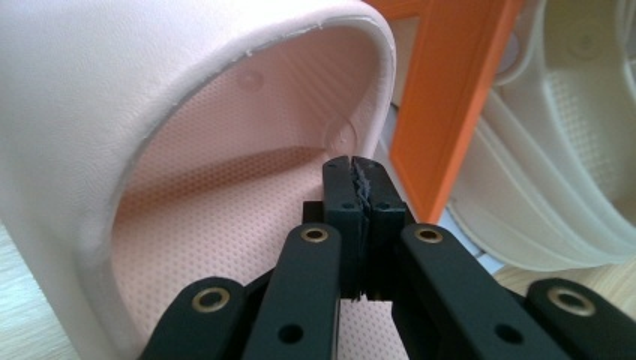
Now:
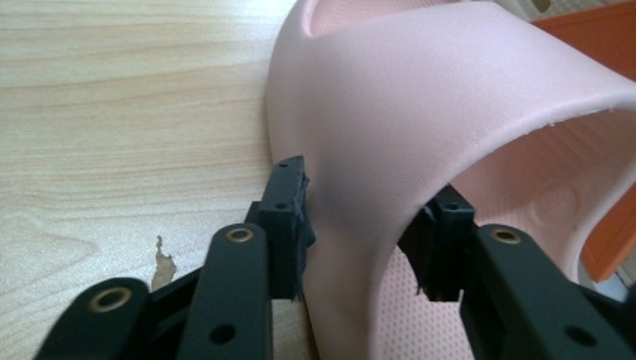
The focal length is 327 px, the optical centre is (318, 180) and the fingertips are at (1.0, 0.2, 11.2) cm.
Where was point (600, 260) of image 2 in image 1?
[427, 196]
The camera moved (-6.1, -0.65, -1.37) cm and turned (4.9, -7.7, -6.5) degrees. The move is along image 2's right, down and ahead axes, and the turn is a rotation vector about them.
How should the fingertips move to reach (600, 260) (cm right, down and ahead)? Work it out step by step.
Same point in image 1: (427, 196)
Lens distortion: small
Without the rotation = (427, 196) rotated by (-4.9, 7.7, 6.5) degrees = (475, 242)
Parallax in x = 475 - 600 = -125 px
Pixels from centre = 475 - 318 = 157 px
Depth = (focal length · move right - pixels from centre · move ahead) / parallax = (327 · (-6.1) - 157 · (-1.37)) / (-125) = (-1994.7 - (-215.09)) / (-125) = -1779.61 / (-125) = 14.2 cm
Right of the camera ≈ 12.4 cm
Down from the camera ≈ 3.5 cm
Offset = (right, down, depth) - fingertips = (12.4, 3.5, 14.2) - (1.0, 0.2, 11.2) = (11.4, 3.3, 3.0) cm
Between the fingers? no
